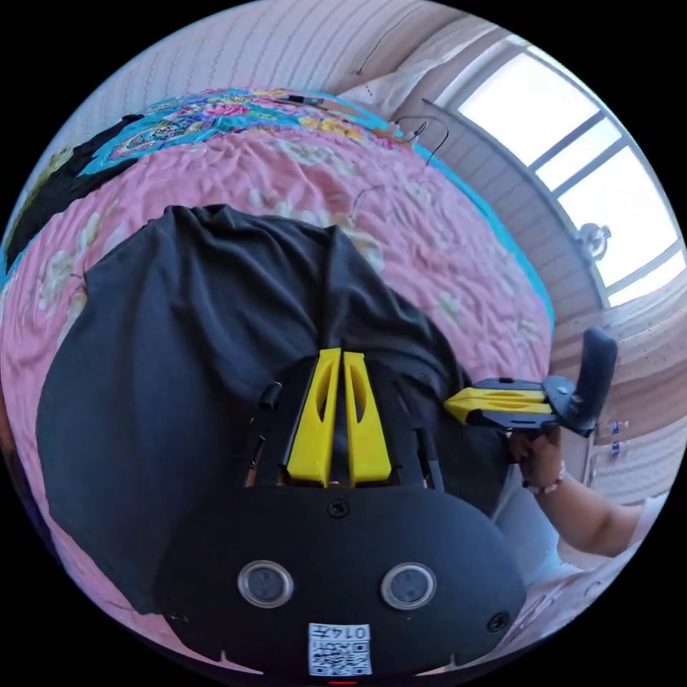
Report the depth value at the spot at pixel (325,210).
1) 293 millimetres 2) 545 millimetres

1)

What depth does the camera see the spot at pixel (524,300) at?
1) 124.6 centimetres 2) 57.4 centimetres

2)

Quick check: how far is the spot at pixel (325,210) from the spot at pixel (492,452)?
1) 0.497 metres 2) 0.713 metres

1)

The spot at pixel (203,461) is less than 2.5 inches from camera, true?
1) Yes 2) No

2)

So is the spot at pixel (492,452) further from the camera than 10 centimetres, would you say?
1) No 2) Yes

2)

